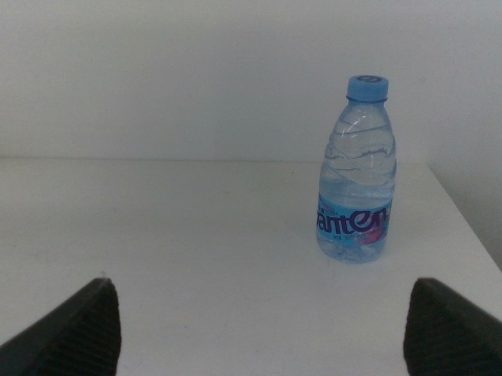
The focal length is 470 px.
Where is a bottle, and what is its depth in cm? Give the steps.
Pixel: (358, 171)
Edges: (348, 261), (368, 75)
Size in pixels = √((368 - 348)² + (261 - 75)²) = 187 px
True size ≈ 16.8 cm
Distance = focal length × true size / size in pixels = 470 × 16.8 / 187 = 42.2 cm
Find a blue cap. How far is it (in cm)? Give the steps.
Pixel: (367, 87)
Edges: (347, 88), (387, 88)
Size in pixels = 387 - 347 = 40 px
True size ≈ 3.1 cm
Distance = focal length × true size / size in pixels = 470 × 3.1 / 40 = 36.4 cm
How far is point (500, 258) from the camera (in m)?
0.700
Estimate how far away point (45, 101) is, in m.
0.630
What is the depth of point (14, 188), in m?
0.583
